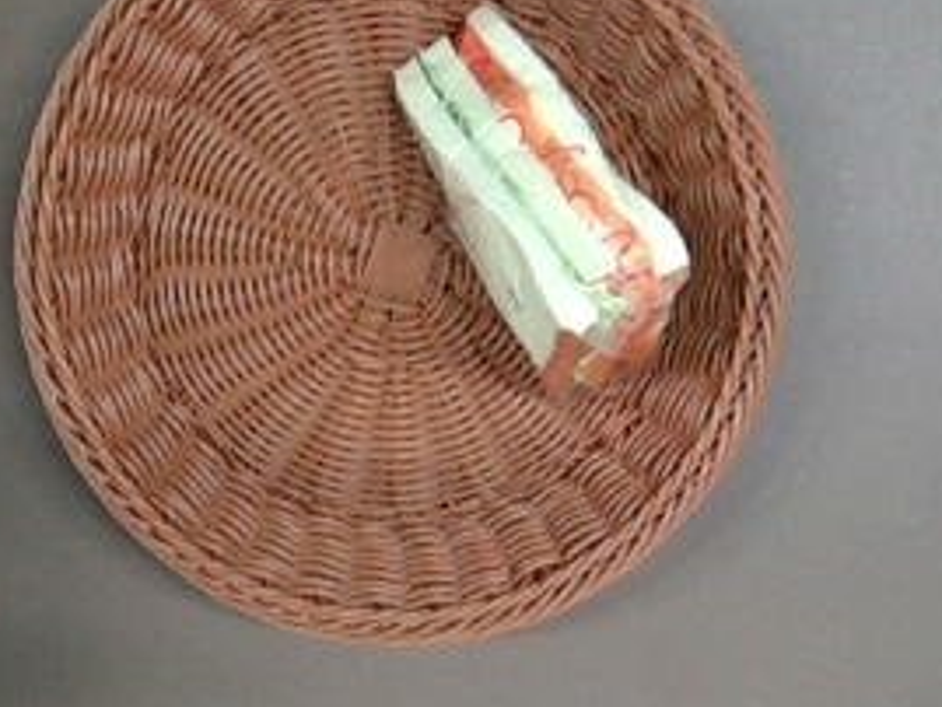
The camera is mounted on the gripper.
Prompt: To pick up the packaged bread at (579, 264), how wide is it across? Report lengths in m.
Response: The width across the packaged bread at (579, 264) works out to 0.060 m.

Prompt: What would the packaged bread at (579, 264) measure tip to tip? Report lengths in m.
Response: The longest side of the packaged bread at (579, 264) is approximately 0.146 m.

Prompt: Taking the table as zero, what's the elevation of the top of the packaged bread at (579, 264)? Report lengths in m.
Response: Measured up from the table, the highest point of the packaged bread at (579, 264) is at 0.130 m.

